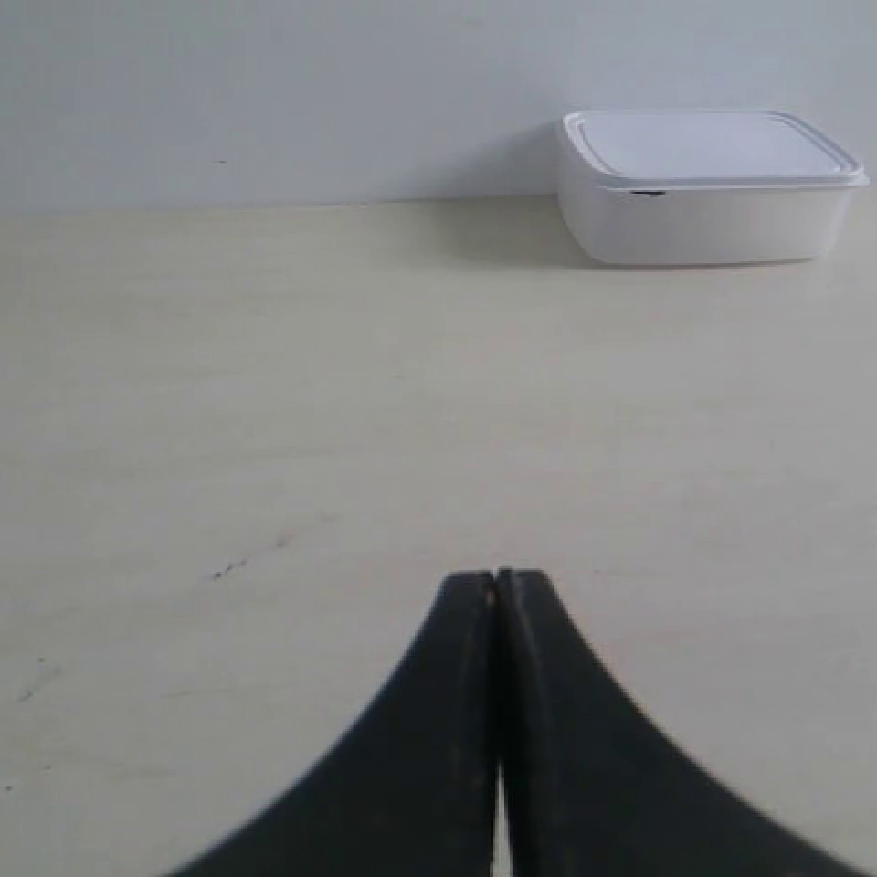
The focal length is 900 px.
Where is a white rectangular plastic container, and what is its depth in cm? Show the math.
Position in the image: (702, 187)
Edge pixels: (560, 188), (859, 188)
Span in the image = 859 - 560 = 299 px
Physical span ≈ 19.0 cm
Distance from the camera = focal length * physical span / span in the image = 900 * 19.0 / 299 = 57.2 cm
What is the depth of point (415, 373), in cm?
47.7
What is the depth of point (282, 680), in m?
0.318
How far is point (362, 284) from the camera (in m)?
0.554
